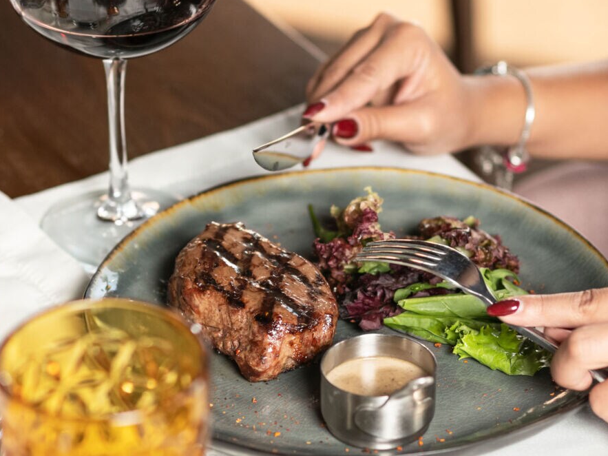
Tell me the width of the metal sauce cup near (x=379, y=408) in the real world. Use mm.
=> 55 mm
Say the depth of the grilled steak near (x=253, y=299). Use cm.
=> 63.6 cm
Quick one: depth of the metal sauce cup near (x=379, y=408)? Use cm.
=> 56.2 cm
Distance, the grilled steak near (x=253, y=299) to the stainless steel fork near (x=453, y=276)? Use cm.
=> 9.7 cm
